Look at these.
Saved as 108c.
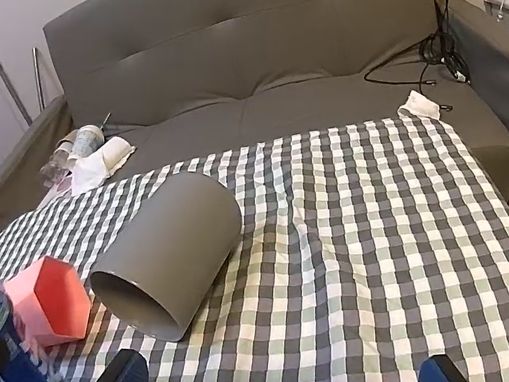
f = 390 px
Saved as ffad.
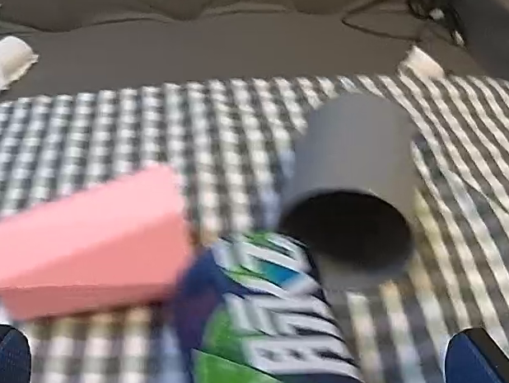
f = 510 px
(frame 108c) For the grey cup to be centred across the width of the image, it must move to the right.
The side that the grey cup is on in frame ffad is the right.
